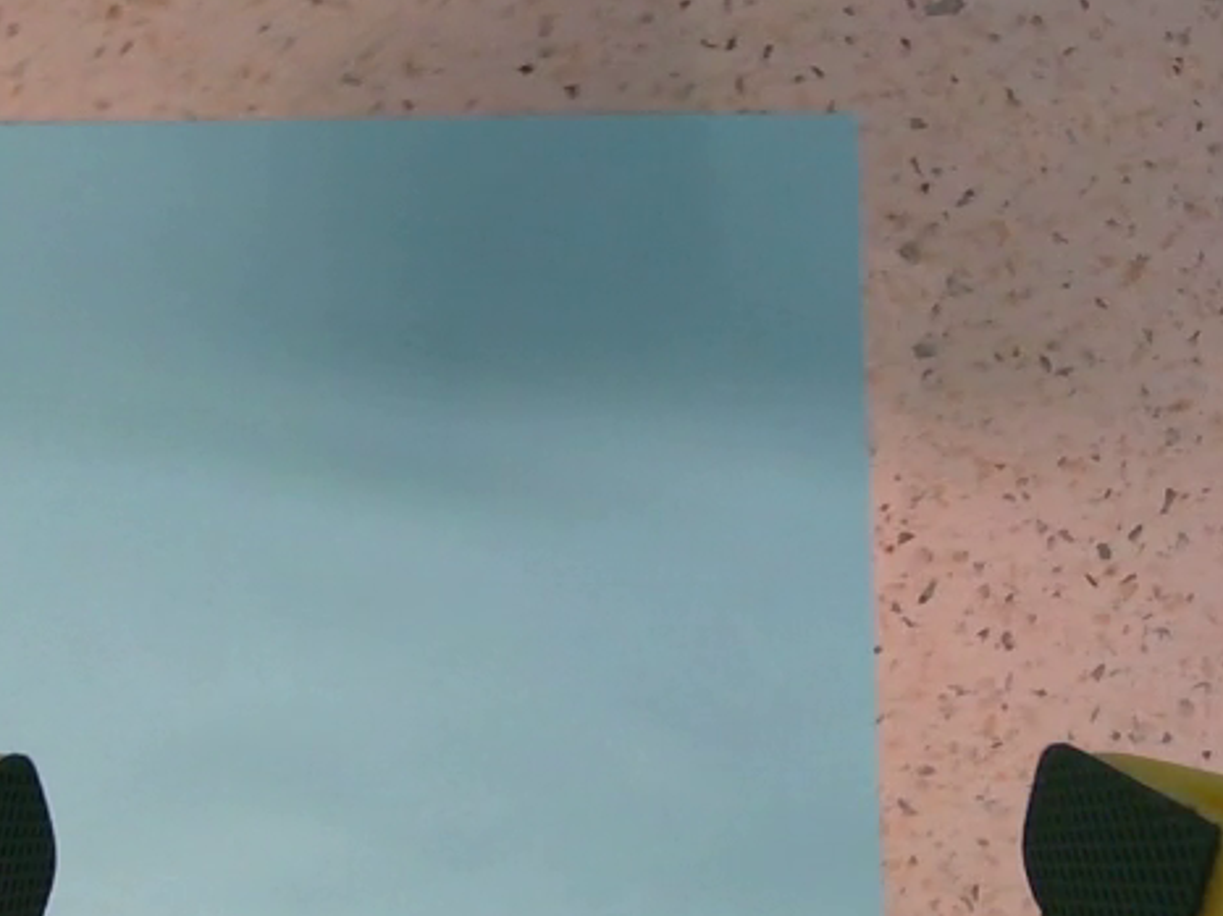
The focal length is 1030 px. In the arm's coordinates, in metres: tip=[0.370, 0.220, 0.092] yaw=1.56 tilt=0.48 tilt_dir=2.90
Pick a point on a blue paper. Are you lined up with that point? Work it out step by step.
Blue paper: pixel (360, 492)
Spot straight below the gripper: (481, 634)
Offset right in the picture ≈ -0.019 m
Offset up in the picture ≈ 0.025 m
Picture right, in the arm's axes = (cos(yaw), sin(yaw)) = (cos(1.56), sin(1.56)) = (0.011, 1.000)
Picture up, in the arm's axes = (-sin(yaw), cos(yaw)) = (-1.000, 0.011)
Move = offset right × picture right + offset up × picture up = -0.019 × (0.011, 1.000) + 0.025 × (-1.000, 0.011) = (-0.025, -0.019) m
Target = tip + move = (0.370, 0.220) + (-0.025, -0.019) = (0.345, 0.201) m
Length of the move = √((-0.025)² + (-0.019)²) = 0.031 m
Lined up (within 0.02 m)? 0.031 ≥ 0.02, so no
